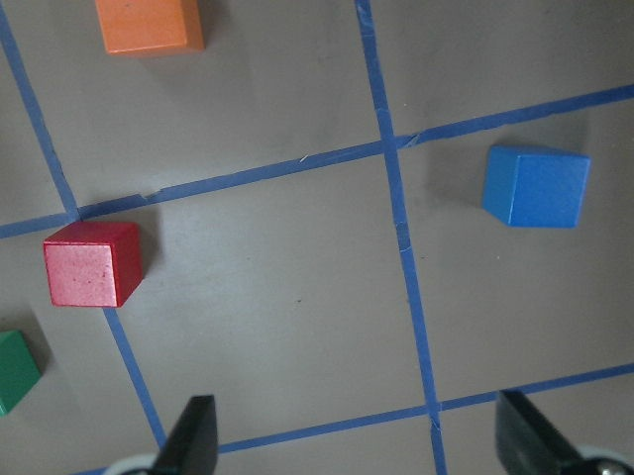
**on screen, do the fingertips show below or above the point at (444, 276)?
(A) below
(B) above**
A

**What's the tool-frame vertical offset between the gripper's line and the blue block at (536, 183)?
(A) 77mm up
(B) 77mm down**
A

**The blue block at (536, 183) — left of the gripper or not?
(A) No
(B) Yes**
A

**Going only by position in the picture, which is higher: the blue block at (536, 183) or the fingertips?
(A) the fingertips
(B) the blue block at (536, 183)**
B

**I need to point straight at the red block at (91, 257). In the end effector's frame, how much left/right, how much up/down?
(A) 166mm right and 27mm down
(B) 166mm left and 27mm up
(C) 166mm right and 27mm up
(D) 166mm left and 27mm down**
B

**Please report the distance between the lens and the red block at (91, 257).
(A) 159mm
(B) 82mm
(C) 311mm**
C

